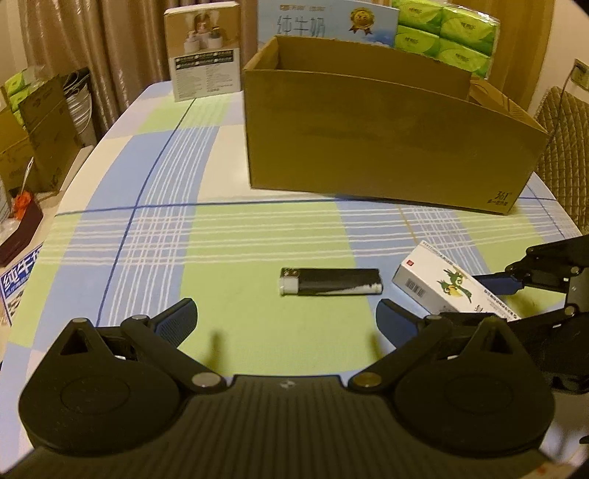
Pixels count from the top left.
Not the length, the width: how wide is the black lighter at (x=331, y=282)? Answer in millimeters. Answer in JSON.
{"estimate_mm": 21}

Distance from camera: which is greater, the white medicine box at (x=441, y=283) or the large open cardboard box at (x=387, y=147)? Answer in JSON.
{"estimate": "large open cardboard box"}

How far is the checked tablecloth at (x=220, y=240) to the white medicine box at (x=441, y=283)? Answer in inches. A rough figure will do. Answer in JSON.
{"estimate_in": 7}

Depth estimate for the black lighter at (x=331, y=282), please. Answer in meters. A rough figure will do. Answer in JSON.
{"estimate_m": 0.21}

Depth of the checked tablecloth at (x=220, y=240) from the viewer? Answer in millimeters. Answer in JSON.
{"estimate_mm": 240}

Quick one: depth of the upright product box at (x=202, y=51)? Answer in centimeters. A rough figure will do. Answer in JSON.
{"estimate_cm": 39}

